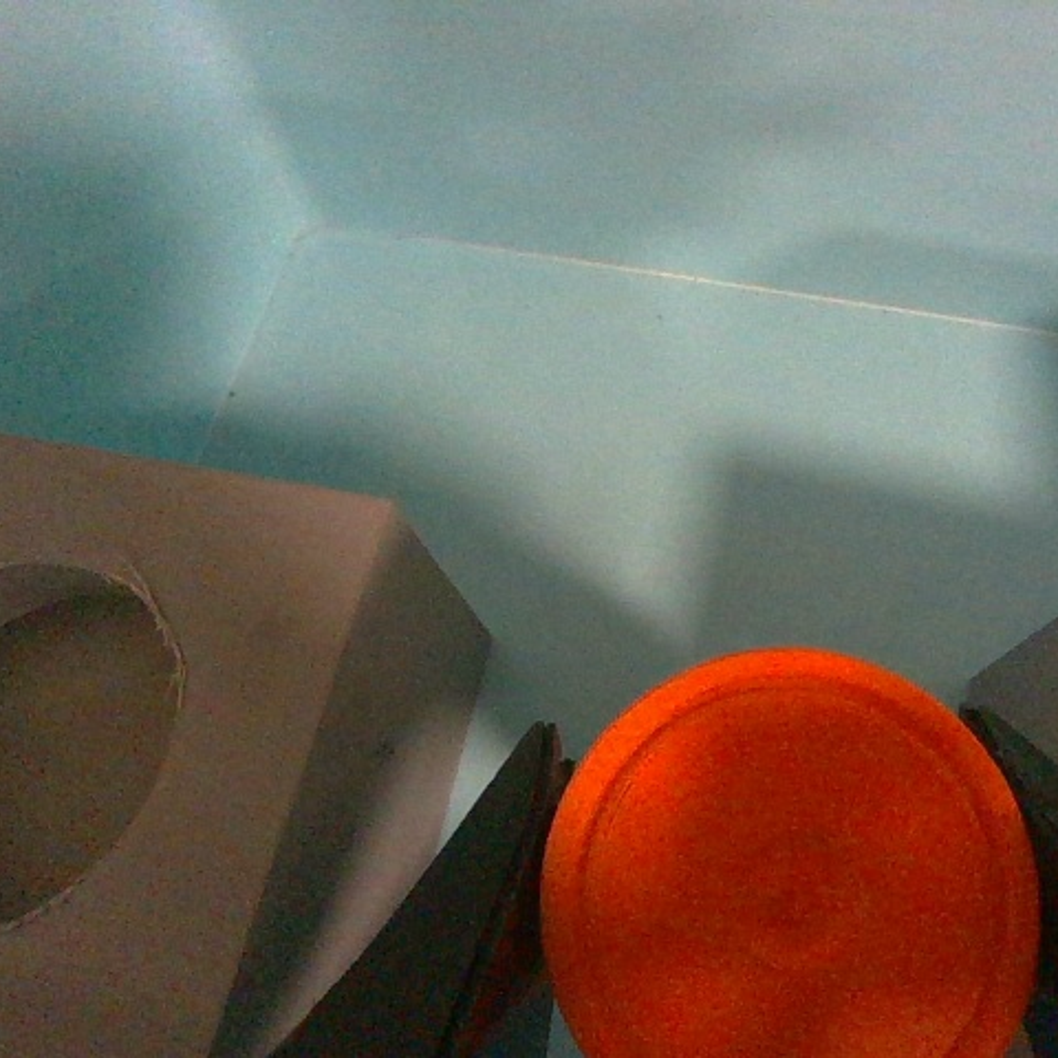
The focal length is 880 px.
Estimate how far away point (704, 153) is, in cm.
22.3
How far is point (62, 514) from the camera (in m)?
0.141
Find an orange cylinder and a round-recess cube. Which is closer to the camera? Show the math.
Orange cylinder: at (790, 862), depth ≈ 8.0 cm
Round-recess cube: at (148, 752), depth ≈ 13.1 cm
Compare the depths: 8.0 < 13.1
Answer: orange cylinder
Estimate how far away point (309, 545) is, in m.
0.137
